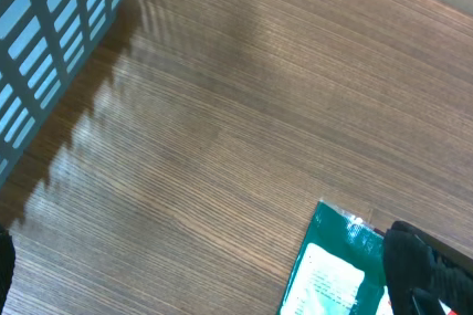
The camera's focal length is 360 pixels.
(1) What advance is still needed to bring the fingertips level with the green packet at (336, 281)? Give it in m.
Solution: 0.139 meters
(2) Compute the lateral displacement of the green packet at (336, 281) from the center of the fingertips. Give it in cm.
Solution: right: 11.5 centimeters
